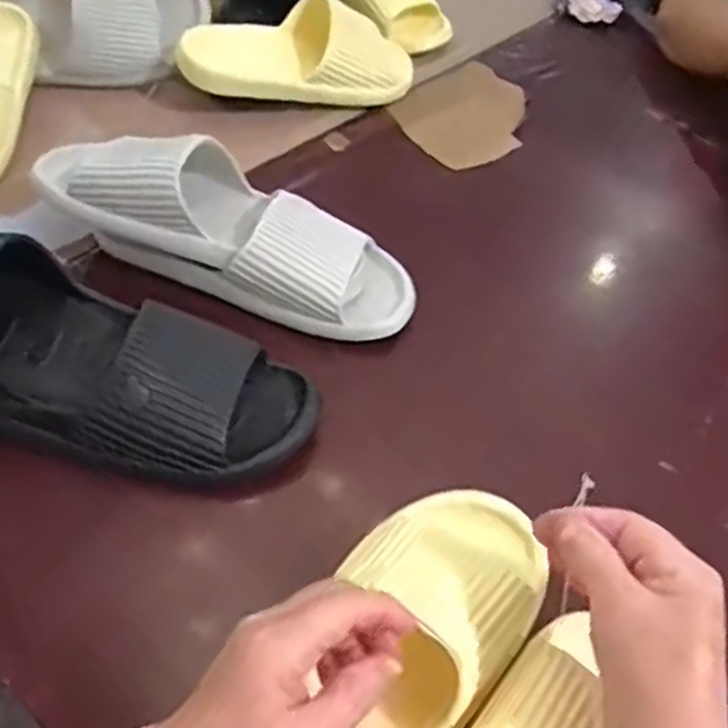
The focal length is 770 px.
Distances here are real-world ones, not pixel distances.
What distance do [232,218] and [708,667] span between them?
464 millimetres

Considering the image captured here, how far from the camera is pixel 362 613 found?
1.156ft

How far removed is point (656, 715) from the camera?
0.333m

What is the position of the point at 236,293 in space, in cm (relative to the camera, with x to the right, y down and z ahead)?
(-10.0, -5.6, 60.2)

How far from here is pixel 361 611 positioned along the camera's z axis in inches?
13.89

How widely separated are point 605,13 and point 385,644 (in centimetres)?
92.3

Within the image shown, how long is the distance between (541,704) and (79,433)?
1.038ft

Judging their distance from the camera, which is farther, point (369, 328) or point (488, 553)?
point (369, 328)

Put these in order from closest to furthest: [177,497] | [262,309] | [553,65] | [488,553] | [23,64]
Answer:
1. [488,553]
2. [177,497]
3. [262,309]
4. [23,64]
5. [553,65]

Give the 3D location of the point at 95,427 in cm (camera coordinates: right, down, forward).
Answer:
(-17.4, 4.1, 49.5)

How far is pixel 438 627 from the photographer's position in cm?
40.8

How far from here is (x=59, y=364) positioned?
1.705 feet

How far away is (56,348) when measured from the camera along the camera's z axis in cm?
52.4

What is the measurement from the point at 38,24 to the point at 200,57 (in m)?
0.174

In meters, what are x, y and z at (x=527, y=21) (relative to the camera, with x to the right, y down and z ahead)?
(0.218, -0.458, 1.019)

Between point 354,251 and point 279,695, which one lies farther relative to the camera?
point 354,251

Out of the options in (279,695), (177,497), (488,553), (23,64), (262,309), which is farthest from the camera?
(23,64)

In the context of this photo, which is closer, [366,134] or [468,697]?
[468,697]

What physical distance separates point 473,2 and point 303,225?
58.2cm

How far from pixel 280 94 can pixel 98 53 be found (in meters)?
0.187

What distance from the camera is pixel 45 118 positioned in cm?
73.3

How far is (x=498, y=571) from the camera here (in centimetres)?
44.7

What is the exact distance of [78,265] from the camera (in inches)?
25.75
